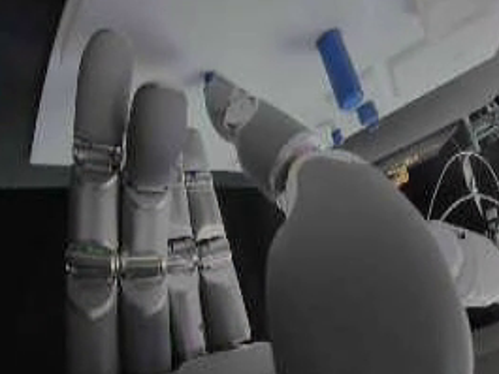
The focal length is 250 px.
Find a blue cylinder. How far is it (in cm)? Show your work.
Location: (341, 74)
Endpoints: (326, 31), (354, 107)
Apparent span = √((354 - 326)² + (107 - 31)²) = 81 px
Actual span ≈ 4.1 cm
Depth = focal length · actual span / apparent span = 250 · 4.1 / 81 = 12.7 cm
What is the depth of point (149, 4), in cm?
9.2
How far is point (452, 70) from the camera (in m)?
0.245
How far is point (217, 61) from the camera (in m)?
0.142
